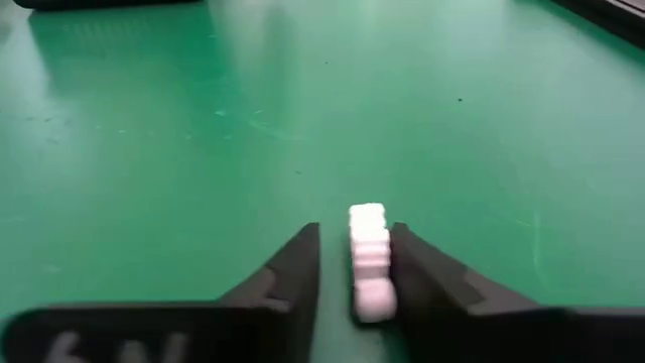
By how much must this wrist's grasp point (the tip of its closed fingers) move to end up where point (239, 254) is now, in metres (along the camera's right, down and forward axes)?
(-0.042, 0.008, 0.011)

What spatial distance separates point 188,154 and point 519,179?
0.150 meters

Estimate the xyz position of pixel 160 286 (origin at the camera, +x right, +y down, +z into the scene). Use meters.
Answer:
(-0.056, 0.035, 0.110)

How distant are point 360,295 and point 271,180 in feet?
0.217

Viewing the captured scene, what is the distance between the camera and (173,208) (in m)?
0.134

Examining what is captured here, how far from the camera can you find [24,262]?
113 mm

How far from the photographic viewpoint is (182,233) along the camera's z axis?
126mm

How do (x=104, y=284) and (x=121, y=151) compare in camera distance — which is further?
(x=121, y=151)

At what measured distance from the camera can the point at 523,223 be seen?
0.126m

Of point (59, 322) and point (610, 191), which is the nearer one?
point (59, 322)

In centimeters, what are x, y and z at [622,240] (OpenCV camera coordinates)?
(11.0, 2.1, 12.0)

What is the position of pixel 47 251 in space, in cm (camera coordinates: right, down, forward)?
(-10.1, 2.5, 11.7)

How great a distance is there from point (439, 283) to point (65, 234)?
0.134m

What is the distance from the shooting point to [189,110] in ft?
0.572

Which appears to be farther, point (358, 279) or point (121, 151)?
point (121, 151)

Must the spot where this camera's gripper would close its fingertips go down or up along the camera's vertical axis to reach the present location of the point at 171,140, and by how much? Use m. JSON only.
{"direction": "up", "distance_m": 0.039}

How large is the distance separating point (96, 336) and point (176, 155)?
0.130m

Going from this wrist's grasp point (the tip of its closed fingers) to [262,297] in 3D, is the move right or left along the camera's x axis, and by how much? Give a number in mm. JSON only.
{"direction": "left", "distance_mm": 22}

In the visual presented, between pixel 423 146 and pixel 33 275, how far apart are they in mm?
161

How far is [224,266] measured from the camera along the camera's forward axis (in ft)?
0.381

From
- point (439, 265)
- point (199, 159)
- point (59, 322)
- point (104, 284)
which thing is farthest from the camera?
point (199, 159)

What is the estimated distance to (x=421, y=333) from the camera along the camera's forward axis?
0.087 m

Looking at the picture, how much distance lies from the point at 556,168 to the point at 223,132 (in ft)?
0.516

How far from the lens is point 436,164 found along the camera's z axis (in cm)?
14.8

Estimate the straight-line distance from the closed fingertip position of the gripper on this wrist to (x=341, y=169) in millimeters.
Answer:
45

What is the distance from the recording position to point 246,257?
0.119 metres

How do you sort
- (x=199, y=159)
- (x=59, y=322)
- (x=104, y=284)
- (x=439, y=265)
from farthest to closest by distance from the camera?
(x=199, y=159), (x=104, y=284), (x=439, y=265), (x=59, y=322)
